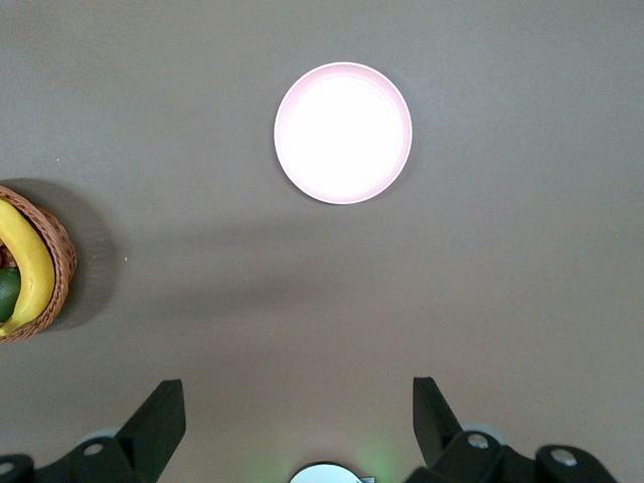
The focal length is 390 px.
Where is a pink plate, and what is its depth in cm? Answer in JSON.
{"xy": [343, 121], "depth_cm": 56.1}
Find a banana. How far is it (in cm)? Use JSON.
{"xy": [18, 235], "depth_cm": 53.7}
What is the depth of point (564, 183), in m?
0.586
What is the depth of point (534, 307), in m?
0.628
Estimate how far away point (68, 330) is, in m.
0.652
